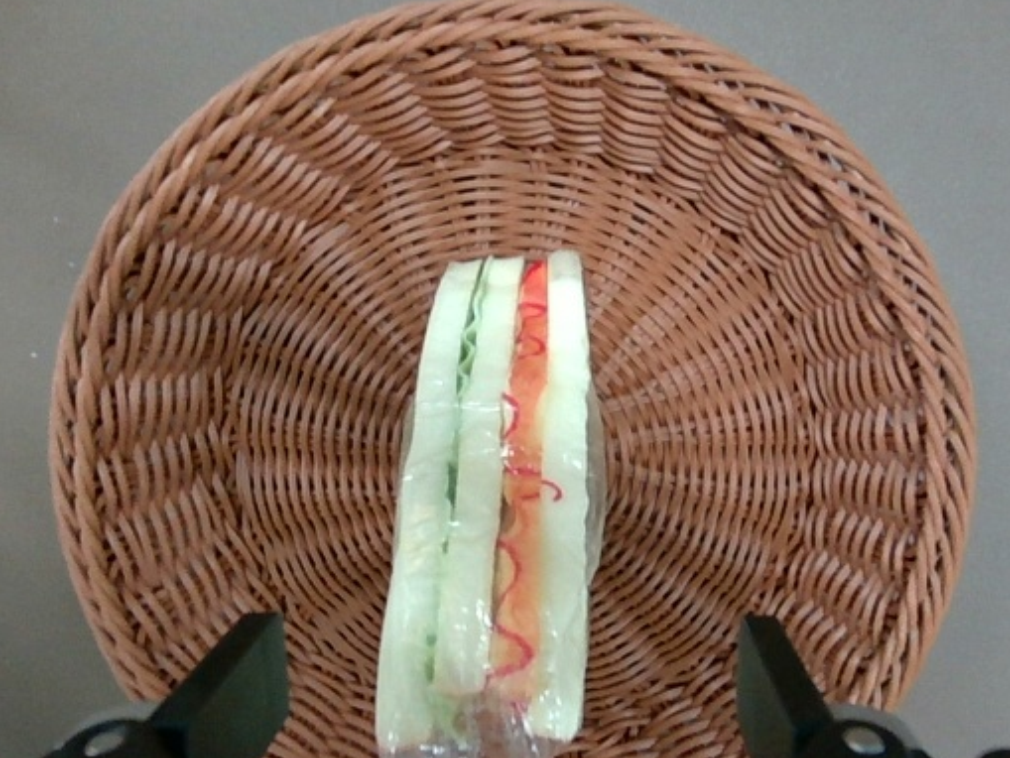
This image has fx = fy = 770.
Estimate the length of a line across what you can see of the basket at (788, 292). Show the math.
True size ≈ 29.0 cm
Opposite edges: (50, 421), (973, 421)
Size in pixels = 973 - 50 = 923 px
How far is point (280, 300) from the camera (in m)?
0.280
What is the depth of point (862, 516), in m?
0.265
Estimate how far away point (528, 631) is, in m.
0.184
